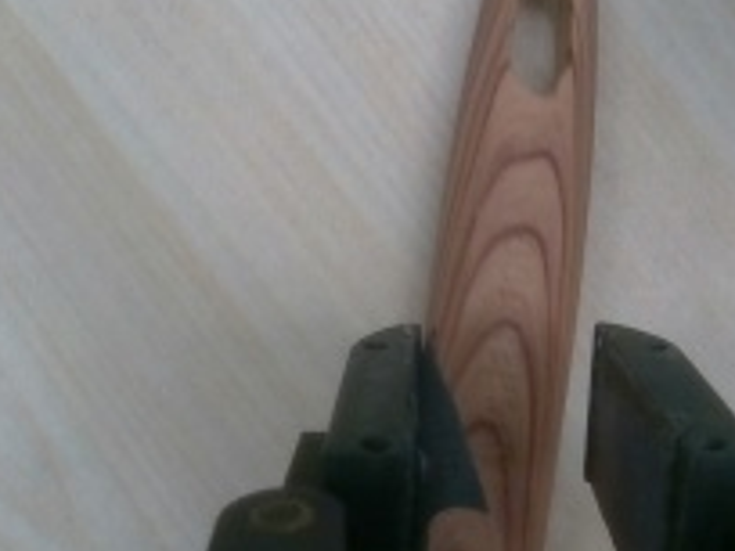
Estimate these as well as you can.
1. What's the depth to point (715,264)? Report lengths in cm.
Maybe 13.1 cm.
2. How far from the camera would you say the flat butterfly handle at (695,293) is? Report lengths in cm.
I can't find the flat butterfly handle in this picture.
3. distance from camera to the striped wooden handle at (520,174)? Report lengths in cm.
Its depth is about 12.4 cm.
